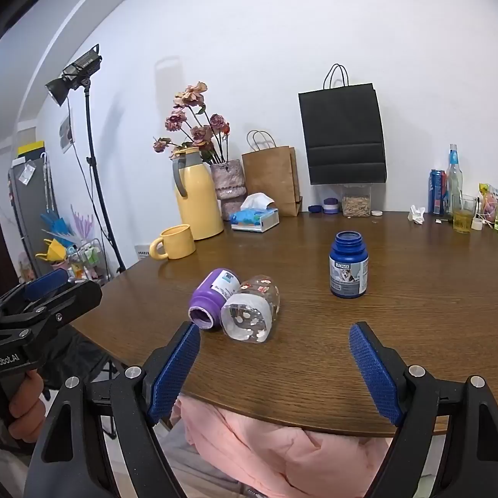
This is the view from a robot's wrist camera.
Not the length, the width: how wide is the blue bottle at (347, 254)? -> 6.0 cm
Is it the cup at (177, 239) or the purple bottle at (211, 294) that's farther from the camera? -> the cup
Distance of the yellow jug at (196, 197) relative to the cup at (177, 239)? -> 16.8 cm
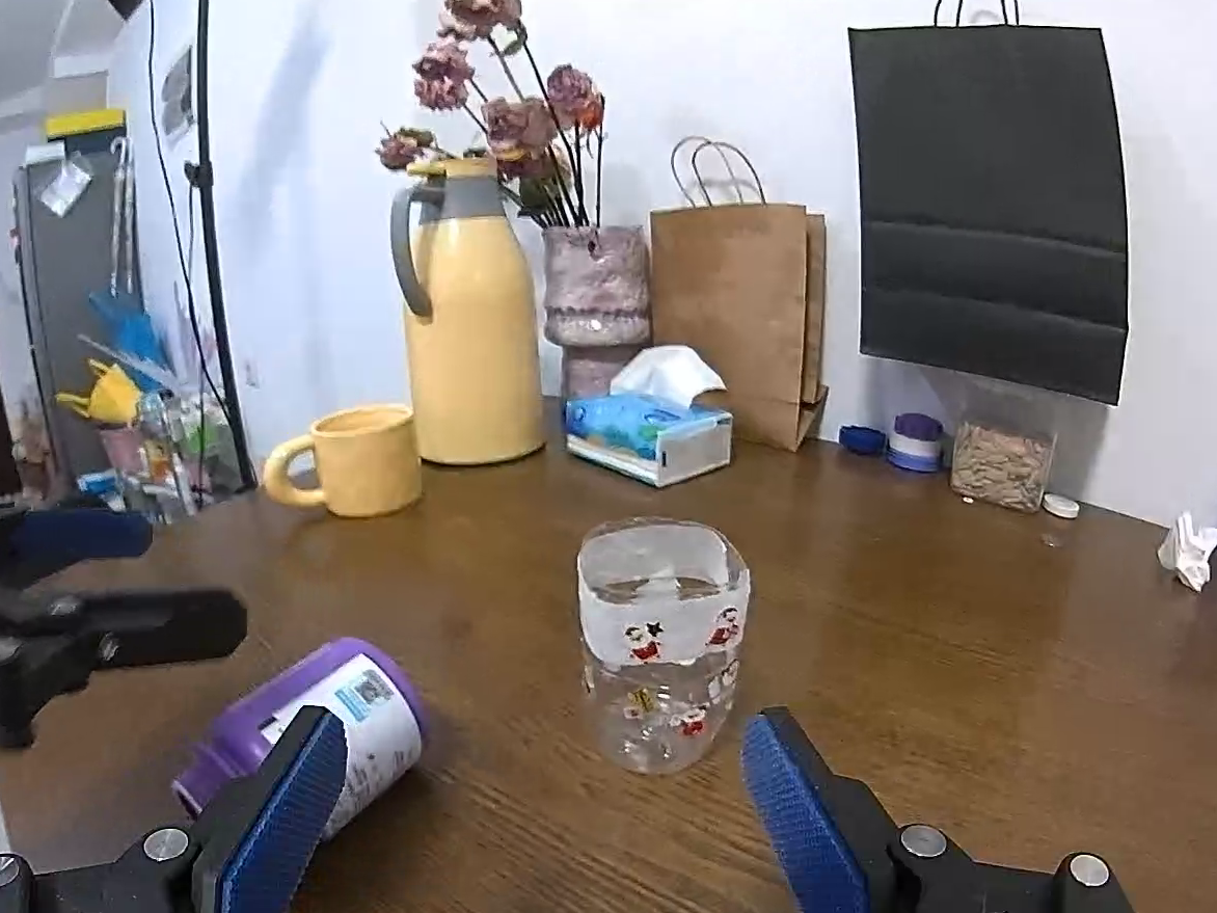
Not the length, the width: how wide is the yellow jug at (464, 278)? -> 13.0 cm
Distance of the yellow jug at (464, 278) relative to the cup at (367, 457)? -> 19.9 cm
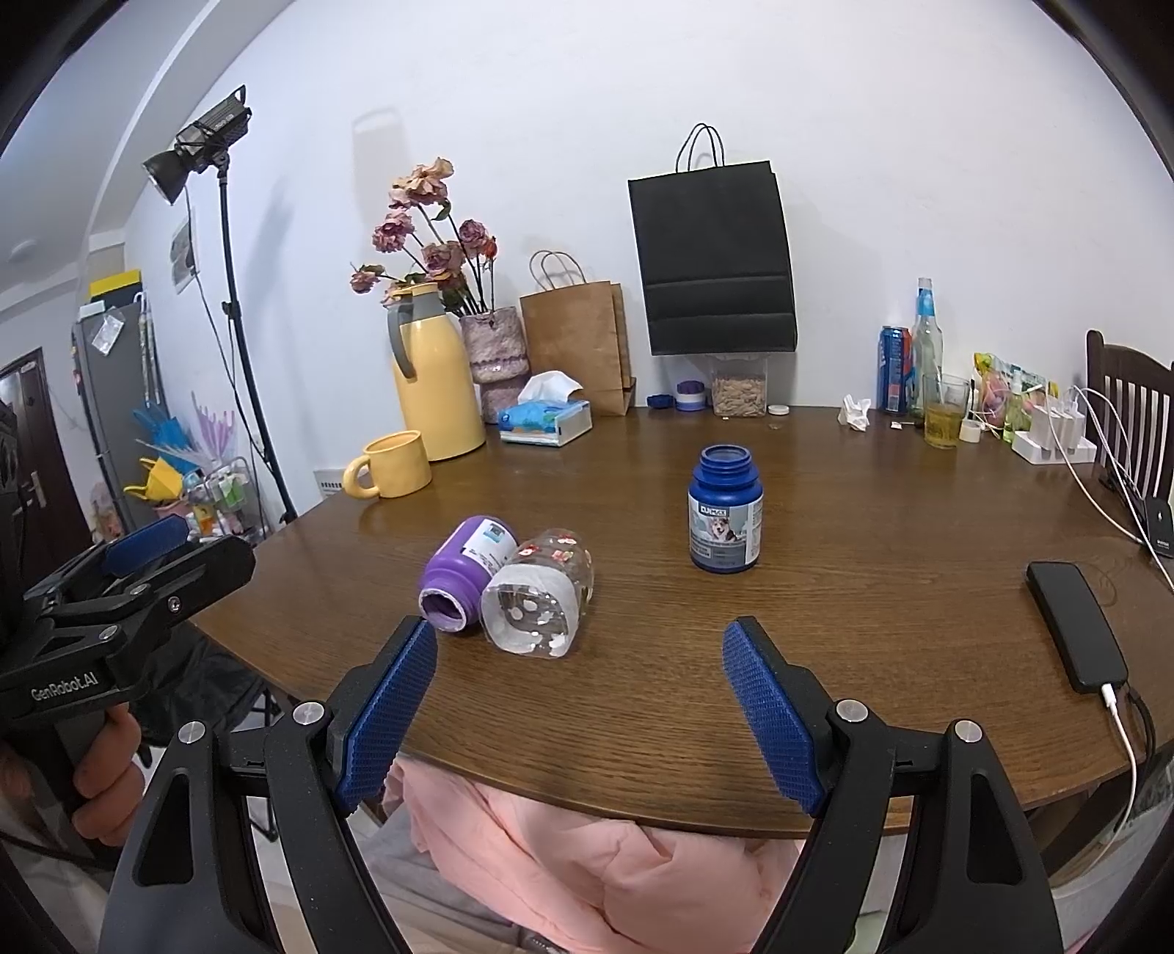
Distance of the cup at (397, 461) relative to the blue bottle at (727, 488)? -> 47.7 cm
